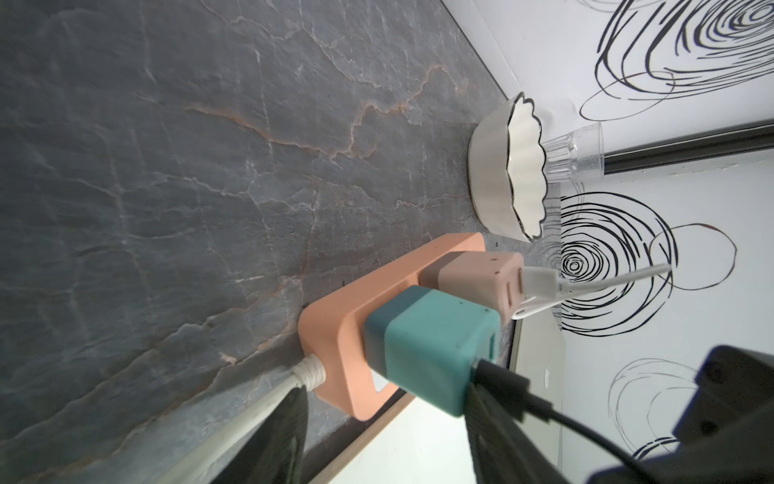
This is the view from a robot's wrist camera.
(1) the teal charger at x=431, y=331 how wide
Solution: The span of the teal charger at x=431, y=331 from edge to edge is 4.4 centimetres.
(2) Identify the one closer to the camera: the teal charger at x=431, y=331 or the scalloped white dish at x=506, y=155.
Solution: Weighing the teal charger at x=431, y=331 against the scalloped white dish at x=506, y=155 for camera distance, the nearer is the teal charger.
